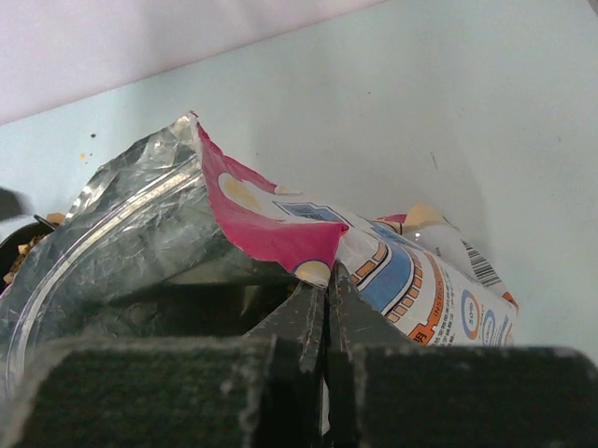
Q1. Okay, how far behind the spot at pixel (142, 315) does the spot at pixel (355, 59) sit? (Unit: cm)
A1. 40.2 centimetres

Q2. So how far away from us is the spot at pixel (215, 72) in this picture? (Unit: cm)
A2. 68.0 centimetres

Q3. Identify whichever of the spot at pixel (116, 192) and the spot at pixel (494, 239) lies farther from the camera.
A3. The spot at pixel (494, 239)

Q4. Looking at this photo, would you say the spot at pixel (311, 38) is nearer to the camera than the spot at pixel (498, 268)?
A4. No

